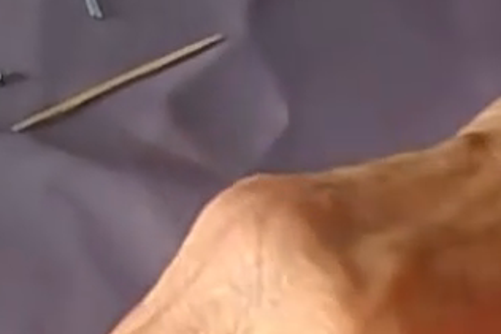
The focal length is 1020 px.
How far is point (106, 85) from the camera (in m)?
0.270
